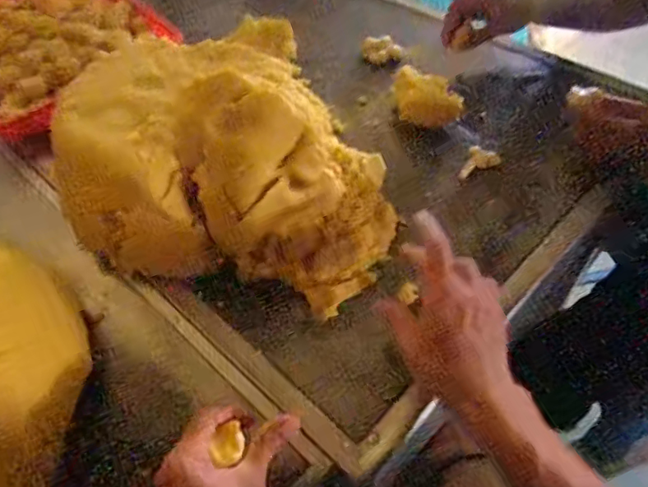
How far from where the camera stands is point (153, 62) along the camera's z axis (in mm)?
604

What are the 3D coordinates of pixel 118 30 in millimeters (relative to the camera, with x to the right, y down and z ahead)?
(-306, -317, 796)

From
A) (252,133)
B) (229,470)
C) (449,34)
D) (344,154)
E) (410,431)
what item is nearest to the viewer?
(229,470)

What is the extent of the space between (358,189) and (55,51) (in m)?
0.528

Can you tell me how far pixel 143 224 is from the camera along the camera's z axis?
0.520m

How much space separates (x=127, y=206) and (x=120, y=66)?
0.203 m

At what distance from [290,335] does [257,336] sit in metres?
0.032

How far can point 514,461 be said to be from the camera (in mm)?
403

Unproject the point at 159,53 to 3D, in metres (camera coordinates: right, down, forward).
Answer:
(-0.189, -0.218, 0.615)

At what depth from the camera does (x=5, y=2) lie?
36.19 inches

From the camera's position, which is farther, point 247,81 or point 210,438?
point 247,81

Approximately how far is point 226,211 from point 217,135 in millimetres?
71

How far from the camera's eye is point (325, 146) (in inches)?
20.86

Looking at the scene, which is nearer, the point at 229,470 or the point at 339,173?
the point at 229,470

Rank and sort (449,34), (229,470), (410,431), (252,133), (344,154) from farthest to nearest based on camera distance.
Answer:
1. (449,34)
2. (344,154)
3. (252,133)
4. (410,431)
5. (229,470)

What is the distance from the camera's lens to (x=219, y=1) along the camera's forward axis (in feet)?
3.746

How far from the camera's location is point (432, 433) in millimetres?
435

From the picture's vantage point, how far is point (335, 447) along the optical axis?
445 millimetres

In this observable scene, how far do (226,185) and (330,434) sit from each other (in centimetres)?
23.8

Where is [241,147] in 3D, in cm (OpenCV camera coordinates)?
(-7.5, -8.7, 48.8)

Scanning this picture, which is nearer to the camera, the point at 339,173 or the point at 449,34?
the point at 339,173

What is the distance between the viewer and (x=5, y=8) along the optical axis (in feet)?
2.960

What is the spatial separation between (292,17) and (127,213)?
0.787 meters
